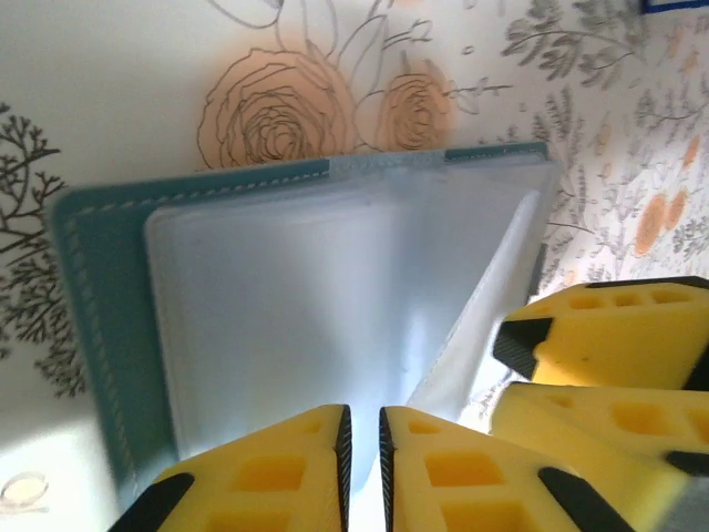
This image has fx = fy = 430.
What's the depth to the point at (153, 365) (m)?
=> 0.092 metres
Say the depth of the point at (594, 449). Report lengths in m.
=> 0.084 metres
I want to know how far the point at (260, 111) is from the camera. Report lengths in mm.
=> 94 millimetres
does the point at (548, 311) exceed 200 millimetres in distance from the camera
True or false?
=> False
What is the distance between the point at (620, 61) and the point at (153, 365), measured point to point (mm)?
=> 211 millimetres
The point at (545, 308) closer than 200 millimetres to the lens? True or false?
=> True
